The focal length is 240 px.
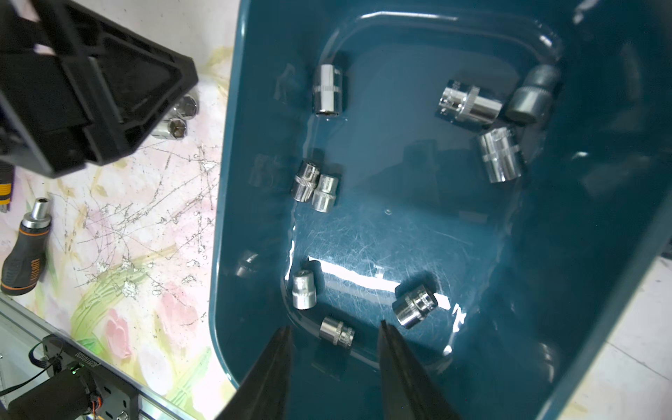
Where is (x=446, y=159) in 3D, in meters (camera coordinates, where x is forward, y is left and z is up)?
(0.143, -0.070, 0.026)

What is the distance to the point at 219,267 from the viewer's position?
0.13 metres

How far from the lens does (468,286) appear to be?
150mm

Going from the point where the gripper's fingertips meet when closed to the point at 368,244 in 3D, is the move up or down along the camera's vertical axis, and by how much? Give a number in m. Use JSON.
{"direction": "up", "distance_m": 0.025}

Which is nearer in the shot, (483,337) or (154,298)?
(483,337)

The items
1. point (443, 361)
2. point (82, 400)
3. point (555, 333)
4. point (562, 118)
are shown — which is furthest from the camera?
point (82, 400)

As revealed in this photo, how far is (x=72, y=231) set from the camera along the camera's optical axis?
30.4cm

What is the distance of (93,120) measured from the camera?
11.2 centimetres

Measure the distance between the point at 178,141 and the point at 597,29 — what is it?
0.920 feet

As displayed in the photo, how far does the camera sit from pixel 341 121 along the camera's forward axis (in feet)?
0.53

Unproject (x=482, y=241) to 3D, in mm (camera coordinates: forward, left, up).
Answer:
(144, -92, -20)

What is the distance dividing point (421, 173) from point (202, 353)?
0.28 m

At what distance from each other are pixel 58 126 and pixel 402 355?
0.16m

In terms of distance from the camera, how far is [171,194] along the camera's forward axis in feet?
0.76

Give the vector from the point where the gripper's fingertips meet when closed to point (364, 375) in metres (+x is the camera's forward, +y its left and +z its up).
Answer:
(0.080, -0.024, -0.067)

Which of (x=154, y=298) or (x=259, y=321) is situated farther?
(x=154, y=298)

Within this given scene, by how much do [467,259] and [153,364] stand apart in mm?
373

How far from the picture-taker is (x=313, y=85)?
0.15m

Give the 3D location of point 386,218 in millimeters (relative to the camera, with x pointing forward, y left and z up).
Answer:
(162, -37, -8)

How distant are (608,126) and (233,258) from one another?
18.7 cm

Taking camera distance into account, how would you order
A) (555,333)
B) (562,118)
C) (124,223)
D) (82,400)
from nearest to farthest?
(555,333) < (562,118) < (124,223) < (82,400)

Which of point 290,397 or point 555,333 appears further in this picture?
point 290,397

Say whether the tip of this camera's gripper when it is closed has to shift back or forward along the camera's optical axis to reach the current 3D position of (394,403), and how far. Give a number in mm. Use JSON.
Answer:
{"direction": "back", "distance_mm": 20}

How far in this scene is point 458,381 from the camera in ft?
0.48

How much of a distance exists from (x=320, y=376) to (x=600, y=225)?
174mm

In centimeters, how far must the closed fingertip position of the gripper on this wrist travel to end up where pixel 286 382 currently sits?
2.2

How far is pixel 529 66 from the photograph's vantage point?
0.402ft
